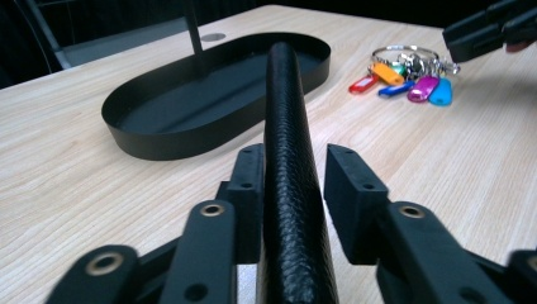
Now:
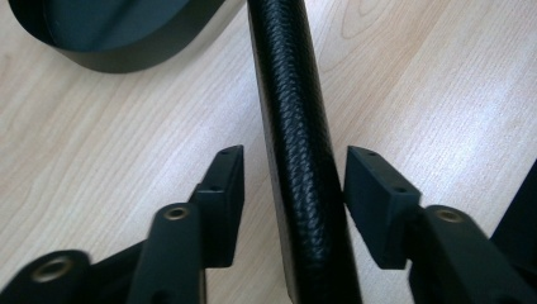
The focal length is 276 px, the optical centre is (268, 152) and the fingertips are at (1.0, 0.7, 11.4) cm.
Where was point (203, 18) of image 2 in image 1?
[231, 132]
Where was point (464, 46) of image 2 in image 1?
[434, 172]
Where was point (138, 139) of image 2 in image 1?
[144, 206]
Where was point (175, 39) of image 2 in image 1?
[205, 140]
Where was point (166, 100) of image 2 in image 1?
[181, 181]
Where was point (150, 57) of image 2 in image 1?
[181, 149]
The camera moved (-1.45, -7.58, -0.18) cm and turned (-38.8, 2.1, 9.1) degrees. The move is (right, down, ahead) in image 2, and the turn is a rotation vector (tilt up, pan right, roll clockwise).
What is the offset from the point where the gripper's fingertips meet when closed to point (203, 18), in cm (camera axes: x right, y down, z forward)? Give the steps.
Match in image 1: (231, 132)
Lens distortion: small
Without the rotation = (231, 132) rotated by (38.8, -2.1, -9.1) degrees = (183, -94)
Parallax in y = -94 - 18 = -112 px
Pixels from centre = -94 - 152 = -246 px
Depth = (focal length × move down - pixels from centre × move ahead) / parallax = (276 × (-7.58) - (-246) × (-0.18)) / (-112) = (-2092.08 - 44.28) / (-112) = -2136.36 / (-112) = 19.1 cm
Right of the camera = (x - centre x) × depth / focal length = (203 - 268) × 19.1 / 276 = -4.5 cm
Down from the camera = (y - centre y) × depth / focal length = (18 - 152) × 19.1 / 276 = -9.3 cm
Offset = (right, down, depth) - fingertips = (-4.5, -9.3, 19.1) - (1.0, 0.7, 11.4) = (-5.5, -10.0, 7.7) cm
If I closed now, would that point be between the fingertips? no
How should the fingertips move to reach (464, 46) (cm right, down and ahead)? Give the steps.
Match in image 1: (434, 172)
Lens distortion: small
Without the rotation = (434, 172) rotated by (38.8, -2.1, -9.1) degrees = (444, -72)
Parallax in y = -72 - 46 = -118 px
Pixels from centre = -72 - 152 = -224 px
Depth = (focal length × move down - pixels from centre × move ahead) / parallax = (276 × (-7.58) - (-224) × (-0.18)) / (-118) = (-2092.08 - 40.32) / (-118) = -2132.4 / (-118) = 18.1 cm
Right of the camera ≈ 13.0 cm
Down from the camera ≈ -7.0 cm
Offset = (right, down, depth) - fingertips = (13.0, -7.0, 18.1) - (1.0, 0.7, 11.4) = (12.0, -7.7, 6.7) cm
If I closed now, would that point be between the fingertips? no
